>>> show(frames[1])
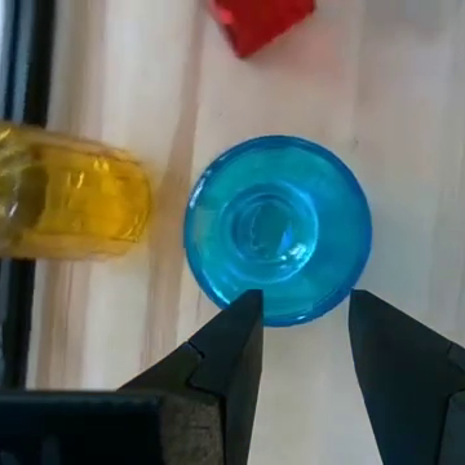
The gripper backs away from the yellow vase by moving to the right.
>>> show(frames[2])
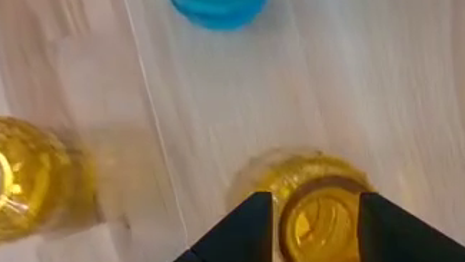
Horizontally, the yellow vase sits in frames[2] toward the left.
